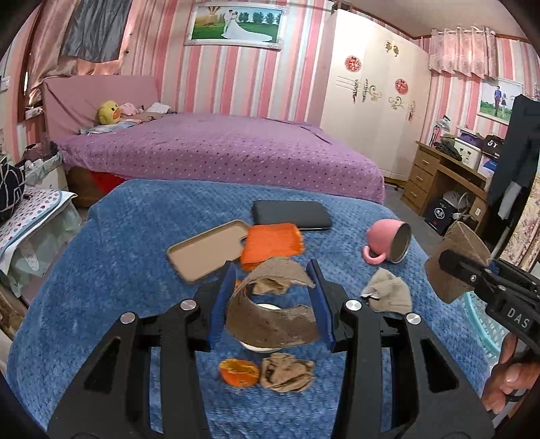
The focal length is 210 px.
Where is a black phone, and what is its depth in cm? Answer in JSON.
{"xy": [308, 215], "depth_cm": 40.9}
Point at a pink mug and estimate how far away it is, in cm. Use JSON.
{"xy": [388, 236], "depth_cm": 31.6}
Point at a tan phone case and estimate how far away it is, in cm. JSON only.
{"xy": [197, 256], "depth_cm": 28.9}
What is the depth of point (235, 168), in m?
0.981
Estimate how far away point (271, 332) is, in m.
0.106
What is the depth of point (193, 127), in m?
1.331
